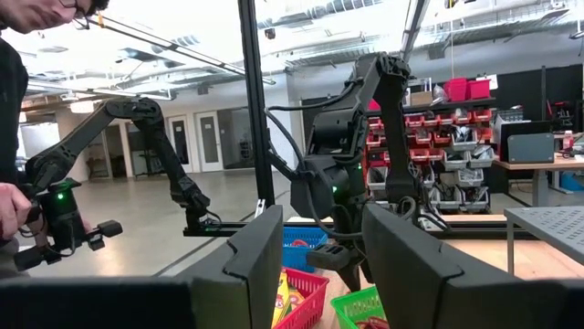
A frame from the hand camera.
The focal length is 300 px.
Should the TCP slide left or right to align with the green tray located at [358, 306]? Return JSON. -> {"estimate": "right"}
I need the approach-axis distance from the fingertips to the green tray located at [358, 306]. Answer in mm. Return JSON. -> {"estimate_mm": 205}
